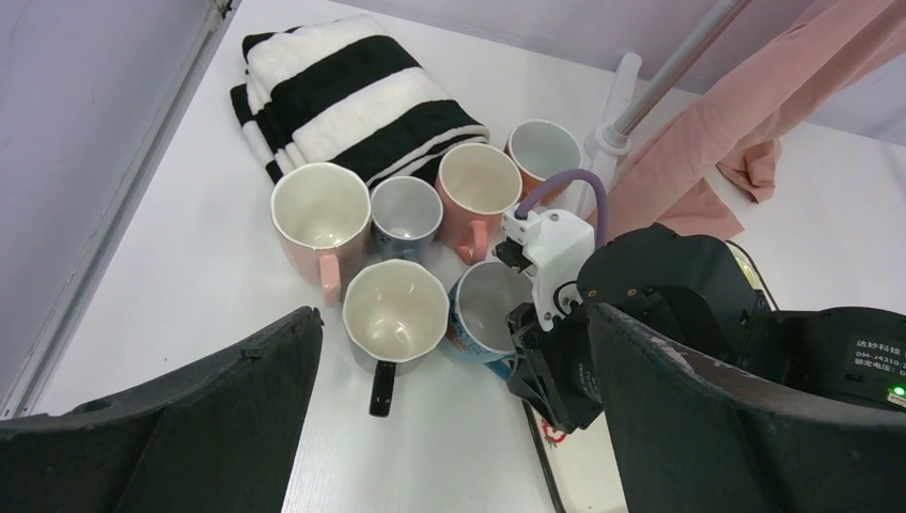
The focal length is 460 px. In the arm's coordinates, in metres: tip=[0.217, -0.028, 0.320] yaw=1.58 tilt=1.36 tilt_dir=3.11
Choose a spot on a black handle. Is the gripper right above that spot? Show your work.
Black handle: at (385, 373)
Going straight down, the gripper lands at: (390, 430)
Offset right in the image ≈ -0.013 m
Offset up in the image ≈ 0.028 m
Image right, in the arm's axes = (cos(yaw), sin(yaw)) = (cos(1.58), sin(1.58)) = (-0.009, 1.000)
Image up, in the arm's axes = (-sin(yaw), cos(yaw)) = (-1.000, -0.009)
Move = offset right * image right + offset up * image up = -0.013 * (-0.009, 1.000) + 0.028 * (-1.000, -0.009) = (-0.028, -0.013) m
Target = tip + move = (0.217, -0.028) + (-0.028, -0.013) = (0.189, -0.041) m
Distance to move = sqrt((-0.028)^2 + (-0.013)^2) = 0.031 m
Lined up (within 0.02 m)? 0.031 >= 0.02, so no
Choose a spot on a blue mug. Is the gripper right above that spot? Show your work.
Blue mug: at (491, 289)
Going straight down, the gripper lands at: (390, 430)
Offset right in the image ≈ 0.082 m
Offset up in the image ≈ 0.118 m
Image right, in the arm's axes = (cos(yaw), sin(yaw)) = (cos(1.58), sin(1.58)) = (-0.009, 1.000)
Image up, in the arm's axes = (-sin(yaw), cos(yaw)) = (-1.000, -0.009)
Move = offset right * image right + offset up * image up = 0.082 * (-0.009, 1.000) + 0.118 * (-1.000, -0.009) = (-0.119, 0.081) m
Target = tip + move = (0.217, -0.028) + (-0.119, 0.081) = (0.098, 0.053) m
Distance to move = sqrt((-0.119)^2 + 0.081^2) = 0.144 m
Lined up (within 0.02 m)? 0.144 >= 0.02, so no
